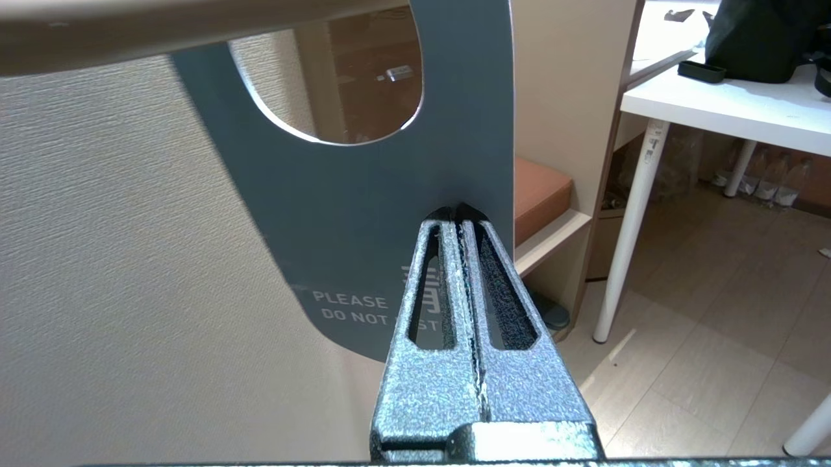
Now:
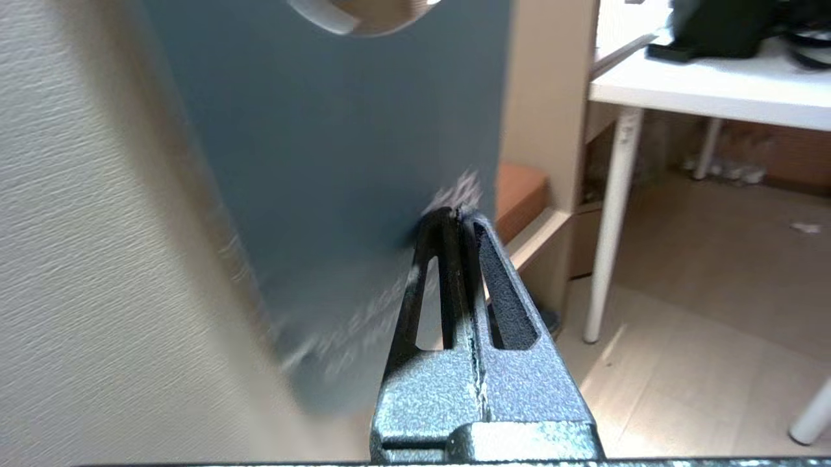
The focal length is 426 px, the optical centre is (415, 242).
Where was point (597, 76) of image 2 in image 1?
[630, 88]
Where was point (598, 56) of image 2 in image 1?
[634, 68]
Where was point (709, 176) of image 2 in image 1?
[740, 194]
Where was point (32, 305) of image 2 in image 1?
[237, 218]
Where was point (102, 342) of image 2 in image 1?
[262, 248]
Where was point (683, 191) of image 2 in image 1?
[712, 207]
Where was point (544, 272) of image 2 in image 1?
[559, 271]
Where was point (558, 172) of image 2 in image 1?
[583, 176]
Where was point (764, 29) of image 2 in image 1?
[801, 55]
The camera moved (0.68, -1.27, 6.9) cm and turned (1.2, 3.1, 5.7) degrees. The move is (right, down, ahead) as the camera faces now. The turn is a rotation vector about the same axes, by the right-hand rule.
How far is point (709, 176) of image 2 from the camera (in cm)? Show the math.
Same point in image 1: (740, 194)
Lens distortion: small
With the camera's turn undone = (740, 194) rotated by (-1.2, -3.1, -5.7) degrees = (699, 175)
Parallax in x = 699 - 709 = -10 px
Pixels from centre = 699 - 415 = 284 px
Depth = (focal length * move right - pixels from centre * move ahead) / parallax = (426 * 0.68 - 284 * 6.9) / (-10) = (289.68 - 1959.6) / (-10) = -1669.92 / (-10) = 167.0 cm
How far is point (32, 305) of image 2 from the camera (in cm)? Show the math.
Same point in image 1: (237, 218)
Lens distortion: small
With the camera's turn undone = (237, 218) rotated by (-1.2, -3.1, -5.7) degrees = (208, 246)
Parallax in x = 208 - 32 = 176 px
Pixels from centre = 208 - 415 = -207 px
Depth = (focal length * move right - pixels from centre * move ahead) / parallax = (426 * 0.68 - (-207) * 6.9) / 176 = (289.68 - (-1428.3)) / 176 = 1717.98 / 176 = 9.8 cm
